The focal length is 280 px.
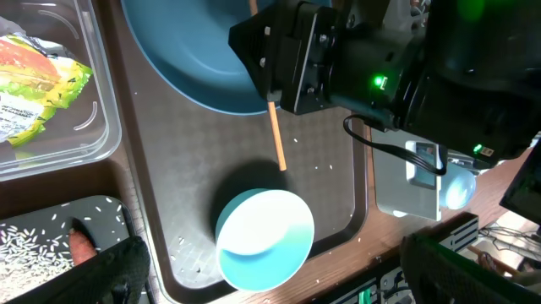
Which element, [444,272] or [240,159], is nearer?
[444,272]

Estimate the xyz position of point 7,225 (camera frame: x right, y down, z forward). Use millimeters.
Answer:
(-228, 62, 234)

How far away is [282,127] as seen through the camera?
0.342m

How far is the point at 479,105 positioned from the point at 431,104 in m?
0.020

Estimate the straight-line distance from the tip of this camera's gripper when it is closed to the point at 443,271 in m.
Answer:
0.052

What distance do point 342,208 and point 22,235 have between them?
367 millimetres

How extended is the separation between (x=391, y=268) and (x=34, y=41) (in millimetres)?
533

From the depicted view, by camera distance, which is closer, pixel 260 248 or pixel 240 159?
pixel 240 159

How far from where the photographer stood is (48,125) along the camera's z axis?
0.774 feet

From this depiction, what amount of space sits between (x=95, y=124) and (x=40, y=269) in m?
0.142

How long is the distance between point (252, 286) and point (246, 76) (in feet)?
0.782

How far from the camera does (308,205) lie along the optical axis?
38.1cm

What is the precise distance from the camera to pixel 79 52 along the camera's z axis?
237mm

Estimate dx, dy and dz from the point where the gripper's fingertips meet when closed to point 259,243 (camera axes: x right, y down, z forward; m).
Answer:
(-0.016, 0.083, 0.255)

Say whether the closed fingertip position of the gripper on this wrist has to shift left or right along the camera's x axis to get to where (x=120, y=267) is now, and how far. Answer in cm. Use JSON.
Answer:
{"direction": "left", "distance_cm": 4.4}

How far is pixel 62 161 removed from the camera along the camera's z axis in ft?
0.559

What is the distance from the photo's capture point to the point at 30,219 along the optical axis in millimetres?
240

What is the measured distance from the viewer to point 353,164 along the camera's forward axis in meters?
0.406

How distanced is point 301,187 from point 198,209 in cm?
13.7

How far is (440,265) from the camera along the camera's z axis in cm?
7.3

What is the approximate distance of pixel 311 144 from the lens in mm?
366

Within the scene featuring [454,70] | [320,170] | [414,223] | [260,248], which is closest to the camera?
[454,70]

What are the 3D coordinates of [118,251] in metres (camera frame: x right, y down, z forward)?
(-0.045, 0.029, 0.079)

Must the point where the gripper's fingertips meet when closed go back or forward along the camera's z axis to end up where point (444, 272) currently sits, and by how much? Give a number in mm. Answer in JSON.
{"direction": "back", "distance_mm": 24}

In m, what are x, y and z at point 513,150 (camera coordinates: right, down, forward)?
(0.114, -0.001, 0.128)

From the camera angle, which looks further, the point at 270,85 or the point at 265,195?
the point at 265,195

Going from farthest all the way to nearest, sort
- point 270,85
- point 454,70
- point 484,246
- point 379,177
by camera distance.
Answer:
point 484,246, point 379,177, point 270,85, point 454,70
